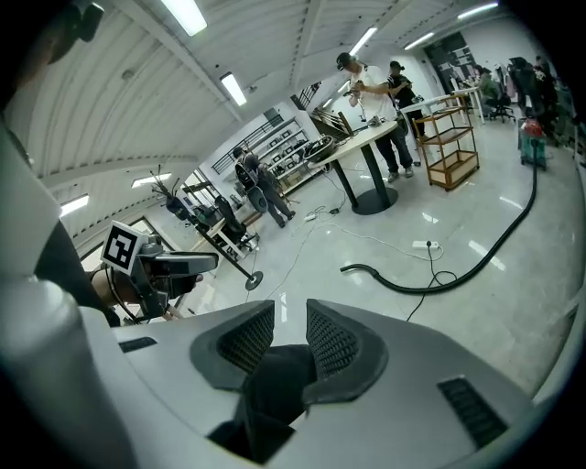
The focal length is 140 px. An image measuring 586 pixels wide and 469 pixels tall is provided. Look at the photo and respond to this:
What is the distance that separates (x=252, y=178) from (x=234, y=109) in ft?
7.75

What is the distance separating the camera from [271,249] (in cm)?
215.4

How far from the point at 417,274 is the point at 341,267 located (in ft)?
1.83

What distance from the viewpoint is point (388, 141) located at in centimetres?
138.3

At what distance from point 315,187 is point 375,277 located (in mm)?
2836

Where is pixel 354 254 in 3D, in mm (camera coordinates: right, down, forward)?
(577, 203, 1162)

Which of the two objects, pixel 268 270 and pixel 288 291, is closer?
pixel 288 291

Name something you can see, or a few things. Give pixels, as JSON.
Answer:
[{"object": "cleaner", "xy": [531, 138]}, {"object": "hose", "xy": [430, 289]}]

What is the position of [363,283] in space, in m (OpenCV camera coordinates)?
(0.537, 0.378, 0.905)

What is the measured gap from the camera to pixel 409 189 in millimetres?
1286

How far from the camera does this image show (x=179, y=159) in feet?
9.67

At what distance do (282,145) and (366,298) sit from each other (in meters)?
4.30

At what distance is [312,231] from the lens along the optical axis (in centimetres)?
187.1

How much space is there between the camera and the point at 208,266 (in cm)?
20.9

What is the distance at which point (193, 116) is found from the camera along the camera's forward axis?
1994 mm

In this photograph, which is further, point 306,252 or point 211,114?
point 211,114

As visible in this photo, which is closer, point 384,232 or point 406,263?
point 406,263

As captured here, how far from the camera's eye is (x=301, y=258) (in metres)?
1.56
